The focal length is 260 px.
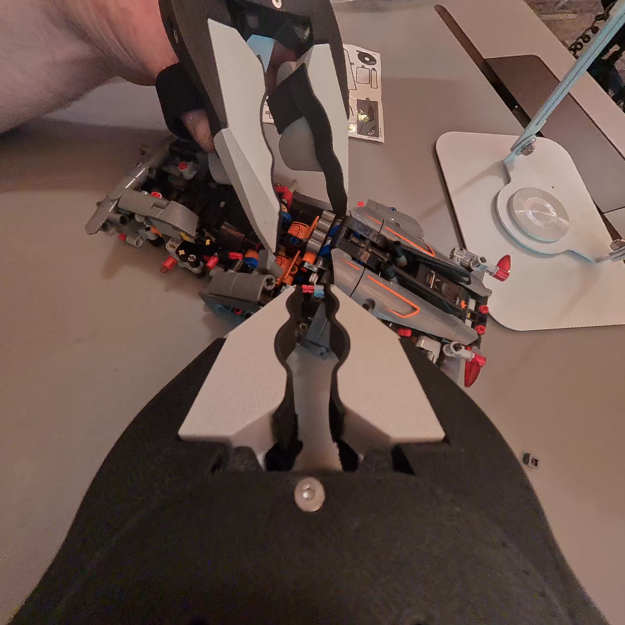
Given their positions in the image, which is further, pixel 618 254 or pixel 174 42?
pixel 618 254

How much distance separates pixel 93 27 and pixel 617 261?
1.487ft

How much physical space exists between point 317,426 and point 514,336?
0.602 ft

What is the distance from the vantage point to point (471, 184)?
0.883 ft

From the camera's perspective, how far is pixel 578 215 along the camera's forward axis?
0.897 feet

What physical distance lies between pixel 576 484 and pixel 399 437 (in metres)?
0.235

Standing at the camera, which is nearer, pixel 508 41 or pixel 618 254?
pixel 618 254

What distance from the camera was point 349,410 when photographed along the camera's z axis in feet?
0.228

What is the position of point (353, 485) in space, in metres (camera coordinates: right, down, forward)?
(0.008, 0.033, 0.051)

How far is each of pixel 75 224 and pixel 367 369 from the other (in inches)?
9.80

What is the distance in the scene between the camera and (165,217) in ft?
0.531

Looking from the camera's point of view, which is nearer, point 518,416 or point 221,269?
point 221,269

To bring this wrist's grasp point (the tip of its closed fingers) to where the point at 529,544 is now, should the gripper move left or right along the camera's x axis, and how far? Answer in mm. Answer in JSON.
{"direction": "right", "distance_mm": 38}

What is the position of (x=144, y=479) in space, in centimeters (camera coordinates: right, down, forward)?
(-3.5, 3.5, 5.4)

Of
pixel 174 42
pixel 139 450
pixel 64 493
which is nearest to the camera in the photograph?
pixel 139 450

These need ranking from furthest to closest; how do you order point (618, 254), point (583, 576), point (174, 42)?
point (618, 254) → point (583, 576) → point (174, 42)

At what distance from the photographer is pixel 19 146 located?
216 mm

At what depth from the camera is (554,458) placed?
0.195 meters

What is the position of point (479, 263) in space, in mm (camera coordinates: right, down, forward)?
(113, -33, 178)

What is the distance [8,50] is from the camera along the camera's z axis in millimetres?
159

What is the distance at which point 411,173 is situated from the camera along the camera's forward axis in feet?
0.879

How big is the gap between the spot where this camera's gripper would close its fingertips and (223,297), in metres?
0.054

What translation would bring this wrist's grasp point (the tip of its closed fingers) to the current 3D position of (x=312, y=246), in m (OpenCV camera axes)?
(-0.001, -0.026, 0.008)

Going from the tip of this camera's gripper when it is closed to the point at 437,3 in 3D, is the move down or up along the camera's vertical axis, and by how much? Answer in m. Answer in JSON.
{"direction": "up", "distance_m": 0.432}

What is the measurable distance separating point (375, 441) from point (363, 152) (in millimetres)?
284

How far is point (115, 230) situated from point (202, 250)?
0.271 feet

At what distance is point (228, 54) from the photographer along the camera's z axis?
119 mm
